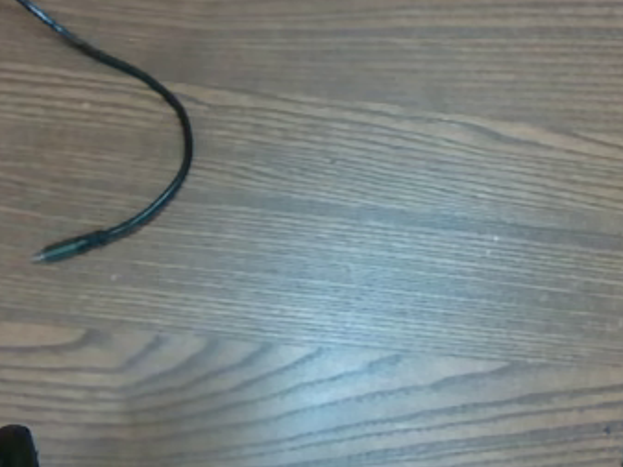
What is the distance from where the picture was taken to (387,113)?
0.401m

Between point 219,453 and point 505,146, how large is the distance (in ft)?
0.876

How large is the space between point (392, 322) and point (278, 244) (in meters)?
0.084

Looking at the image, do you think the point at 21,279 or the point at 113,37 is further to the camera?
the point at 113,37

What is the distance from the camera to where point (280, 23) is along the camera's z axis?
0.412 meters

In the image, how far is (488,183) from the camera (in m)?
0.394

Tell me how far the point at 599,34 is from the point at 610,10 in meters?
0.025

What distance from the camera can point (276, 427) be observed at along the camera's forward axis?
0.341 m

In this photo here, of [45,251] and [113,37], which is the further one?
[113,37]

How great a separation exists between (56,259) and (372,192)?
0.193 meters

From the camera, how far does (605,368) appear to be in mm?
368

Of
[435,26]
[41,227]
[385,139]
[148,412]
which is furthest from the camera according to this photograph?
[435,26]

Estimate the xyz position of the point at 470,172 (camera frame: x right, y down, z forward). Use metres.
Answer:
(0.105, -0.040, 0.395)

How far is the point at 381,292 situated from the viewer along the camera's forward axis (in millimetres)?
368

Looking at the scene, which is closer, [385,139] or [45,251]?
[45,251]

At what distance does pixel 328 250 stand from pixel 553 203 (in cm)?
15.6

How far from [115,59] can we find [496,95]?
0.830ft

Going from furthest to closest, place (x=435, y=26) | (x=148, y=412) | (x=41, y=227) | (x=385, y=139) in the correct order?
1. (x=435, y=26)
2. (x=385, y=139)
3. (x=41, y=227)
4. (x=148, y=412)

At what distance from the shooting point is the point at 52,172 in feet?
1.210

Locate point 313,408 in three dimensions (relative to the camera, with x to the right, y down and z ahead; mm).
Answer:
(1, 102, 346)

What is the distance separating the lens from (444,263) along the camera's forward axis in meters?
0.377

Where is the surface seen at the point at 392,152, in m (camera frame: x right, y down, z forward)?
(0.054, -0.053, 0.394)

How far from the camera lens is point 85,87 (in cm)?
38.6
